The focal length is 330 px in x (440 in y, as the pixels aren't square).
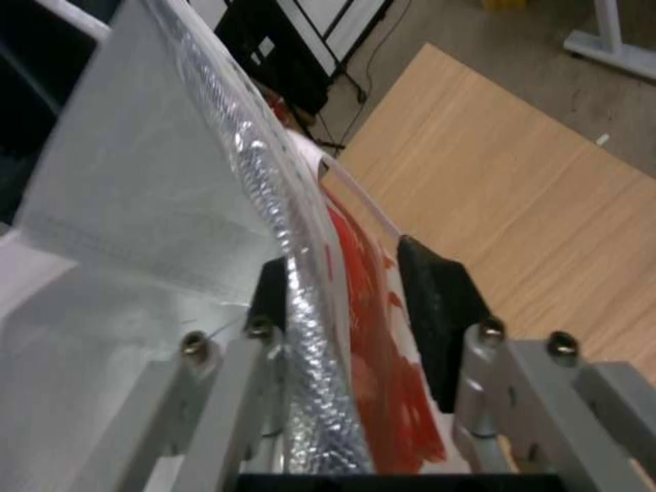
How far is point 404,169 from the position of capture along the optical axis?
502 millimetres

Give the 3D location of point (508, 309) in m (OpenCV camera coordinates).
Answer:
(0.173, 0.044, 0.316)

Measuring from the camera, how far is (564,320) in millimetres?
278

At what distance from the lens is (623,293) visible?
256 millimetres

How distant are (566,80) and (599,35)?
150mm

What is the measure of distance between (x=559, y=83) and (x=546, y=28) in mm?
276

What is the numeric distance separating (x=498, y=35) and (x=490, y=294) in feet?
5.093

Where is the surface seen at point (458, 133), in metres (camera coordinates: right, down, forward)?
(0.179, -0.118, 0.450)

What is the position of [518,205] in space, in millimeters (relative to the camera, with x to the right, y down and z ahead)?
(202, -35, 347)

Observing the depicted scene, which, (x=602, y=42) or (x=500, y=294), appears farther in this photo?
(x=602, y=42)

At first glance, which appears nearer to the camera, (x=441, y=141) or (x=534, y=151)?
(x=534, y=151)

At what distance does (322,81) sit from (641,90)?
6.312ft

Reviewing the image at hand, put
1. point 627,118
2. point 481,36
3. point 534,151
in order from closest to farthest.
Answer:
1. point 534,151
2. point 627,118
3. point 481,36

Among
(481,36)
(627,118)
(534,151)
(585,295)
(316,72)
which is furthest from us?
(316,72)

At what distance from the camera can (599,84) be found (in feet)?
3.596

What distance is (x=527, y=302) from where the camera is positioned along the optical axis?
0.305 meters

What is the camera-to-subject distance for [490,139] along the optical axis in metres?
0.409

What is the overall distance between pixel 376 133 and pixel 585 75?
1025 millimetres

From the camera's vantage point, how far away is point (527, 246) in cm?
32.4

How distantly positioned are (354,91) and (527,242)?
2141mm

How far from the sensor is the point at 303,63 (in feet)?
7.932

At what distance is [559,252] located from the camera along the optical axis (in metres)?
0.300

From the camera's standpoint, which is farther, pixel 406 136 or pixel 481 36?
pixel 481 36
